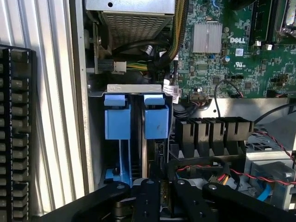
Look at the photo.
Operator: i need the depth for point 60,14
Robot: 10.7 in
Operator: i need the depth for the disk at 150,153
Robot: 6.7 in
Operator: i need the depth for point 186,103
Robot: 12.0 in
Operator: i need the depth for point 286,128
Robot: 10.3 in
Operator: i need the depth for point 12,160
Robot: 11.1 in
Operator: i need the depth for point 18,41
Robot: 10.7 in
